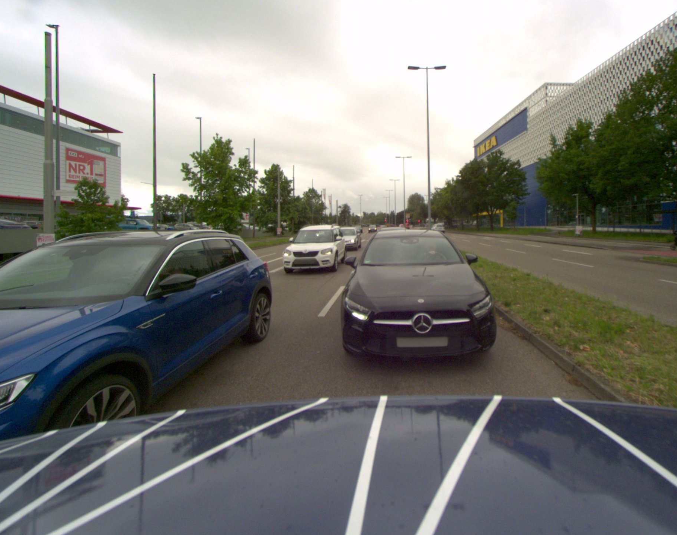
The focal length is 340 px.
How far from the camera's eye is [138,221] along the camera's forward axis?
34.1m

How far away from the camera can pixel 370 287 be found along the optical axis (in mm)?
4120

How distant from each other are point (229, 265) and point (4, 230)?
24387 millimetres

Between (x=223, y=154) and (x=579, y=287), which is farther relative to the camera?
(x=223, y=154)

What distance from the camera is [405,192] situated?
50801 millimetres

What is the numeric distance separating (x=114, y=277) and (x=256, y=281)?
1.54 metres

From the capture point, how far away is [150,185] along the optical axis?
73.3ft

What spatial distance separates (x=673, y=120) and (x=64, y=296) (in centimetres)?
3491

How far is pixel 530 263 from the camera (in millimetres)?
12890

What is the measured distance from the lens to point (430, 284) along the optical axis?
4.07 m

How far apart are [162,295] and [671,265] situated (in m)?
16.5

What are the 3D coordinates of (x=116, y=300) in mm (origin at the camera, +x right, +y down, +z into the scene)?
(-2325, 317, 4032)

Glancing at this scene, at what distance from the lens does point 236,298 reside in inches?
167

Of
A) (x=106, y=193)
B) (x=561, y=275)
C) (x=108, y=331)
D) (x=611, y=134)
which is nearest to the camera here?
(x=108, y=331)

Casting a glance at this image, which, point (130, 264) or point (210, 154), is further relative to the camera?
point (210, 154)

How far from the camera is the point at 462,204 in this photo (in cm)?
6654

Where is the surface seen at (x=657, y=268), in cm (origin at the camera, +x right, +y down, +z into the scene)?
(1215, 11, 1137)

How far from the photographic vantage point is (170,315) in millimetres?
3060

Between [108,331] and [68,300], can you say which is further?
[68,300]

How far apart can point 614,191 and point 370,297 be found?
4223 centimetres

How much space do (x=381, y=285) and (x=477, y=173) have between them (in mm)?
62532

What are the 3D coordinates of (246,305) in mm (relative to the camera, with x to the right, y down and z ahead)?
(-1106, 449, 4477)

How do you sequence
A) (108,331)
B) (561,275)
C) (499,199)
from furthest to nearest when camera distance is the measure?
1. (499,199)
2. (561,275)
3. (108,331)
